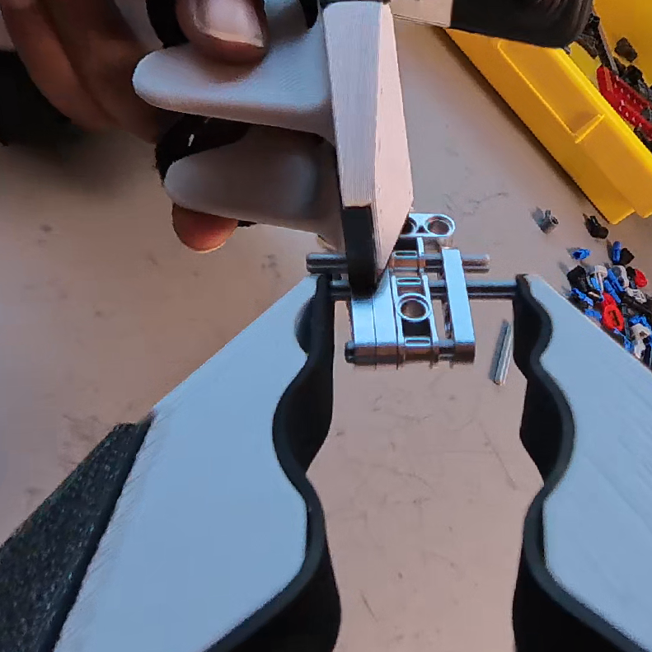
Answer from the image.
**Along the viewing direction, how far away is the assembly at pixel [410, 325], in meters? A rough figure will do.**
0.14 m

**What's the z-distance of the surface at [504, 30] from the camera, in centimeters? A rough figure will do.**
24 cm

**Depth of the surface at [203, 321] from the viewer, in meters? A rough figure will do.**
0.23 m

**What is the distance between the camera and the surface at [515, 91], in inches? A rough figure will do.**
16 in

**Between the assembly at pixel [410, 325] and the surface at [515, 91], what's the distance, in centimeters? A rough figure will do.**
32 cm

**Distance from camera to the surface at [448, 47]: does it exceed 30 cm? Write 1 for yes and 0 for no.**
1

